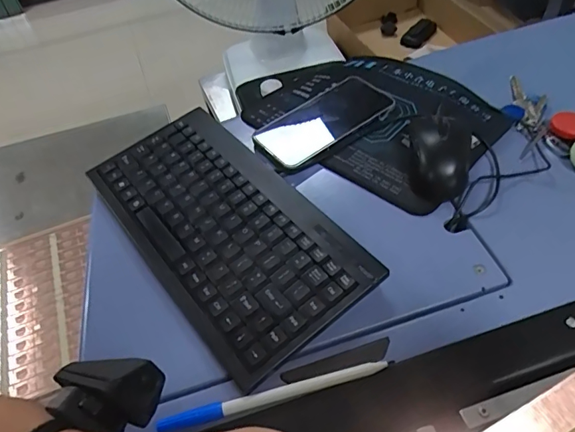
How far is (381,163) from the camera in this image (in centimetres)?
47.6

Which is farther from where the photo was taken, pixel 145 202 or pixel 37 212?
pixel 37 212

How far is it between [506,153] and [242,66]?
2.299ft

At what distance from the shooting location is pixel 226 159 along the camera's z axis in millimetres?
461

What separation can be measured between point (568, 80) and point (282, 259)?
1.435 ft

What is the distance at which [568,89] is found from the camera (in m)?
0.549

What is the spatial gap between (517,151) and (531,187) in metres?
0.069

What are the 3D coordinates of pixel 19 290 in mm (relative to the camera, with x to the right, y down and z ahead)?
(-435, 120, 735)

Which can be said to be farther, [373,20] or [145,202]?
[373,20]

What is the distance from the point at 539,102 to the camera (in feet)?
1.793

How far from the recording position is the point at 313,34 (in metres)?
0.995

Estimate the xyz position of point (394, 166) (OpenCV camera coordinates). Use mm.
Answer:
(111, -51, 471)

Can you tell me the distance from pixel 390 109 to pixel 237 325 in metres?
0.308

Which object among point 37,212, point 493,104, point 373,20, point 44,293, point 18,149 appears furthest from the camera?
point 373,20

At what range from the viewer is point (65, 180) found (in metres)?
0.927

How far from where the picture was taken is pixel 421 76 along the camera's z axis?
55.7 centimetres

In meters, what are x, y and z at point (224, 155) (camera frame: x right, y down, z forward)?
(-0.065, -0.062, 0.463)

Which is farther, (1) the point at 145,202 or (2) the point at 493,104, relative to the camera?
(2) the point at 493,104

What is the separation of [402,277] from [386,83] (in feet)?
0.862

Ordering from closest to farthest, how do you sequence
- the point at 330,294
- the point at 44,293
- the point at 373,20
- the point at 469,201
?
the point at 330,294
the point at 469,201
the point at 44,293
the point at 373,20

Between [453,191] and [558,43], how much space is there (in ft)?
1.030

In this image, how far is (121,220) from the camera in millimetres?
439

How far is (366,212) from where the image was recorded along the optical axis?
1.460ft
